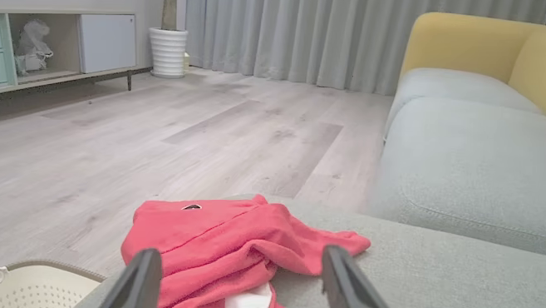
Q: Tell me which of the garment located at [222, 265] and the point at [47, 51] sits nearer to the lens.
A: The garment located at [222, 265]
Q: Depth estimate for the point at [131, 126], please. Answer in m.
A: About 2.09 m
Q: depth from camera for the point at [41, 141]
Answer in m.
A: About 1.73 m
